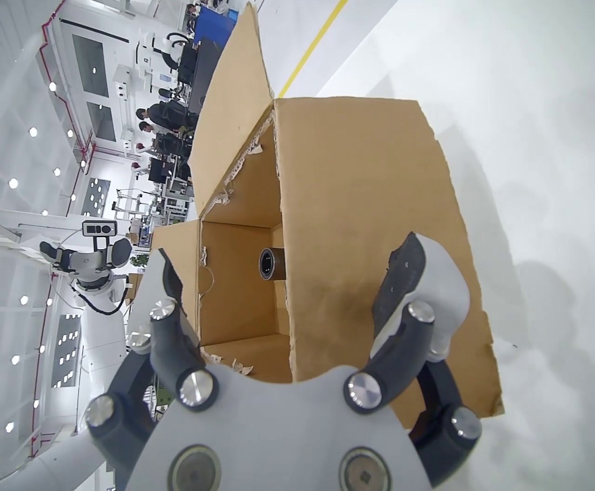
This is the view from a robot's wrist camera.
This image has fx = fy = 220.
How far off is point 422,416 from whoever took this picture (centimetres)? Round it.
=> 7 cm
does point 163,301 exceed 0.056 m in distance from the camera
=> yes
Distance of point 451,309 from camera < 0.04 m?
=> no
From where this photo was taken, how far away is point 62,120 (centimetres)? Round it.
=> 492 cm
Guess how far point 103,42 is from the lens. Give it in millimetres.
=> 4201 mm
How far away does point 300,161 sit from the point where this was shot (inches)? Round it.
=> 6 in
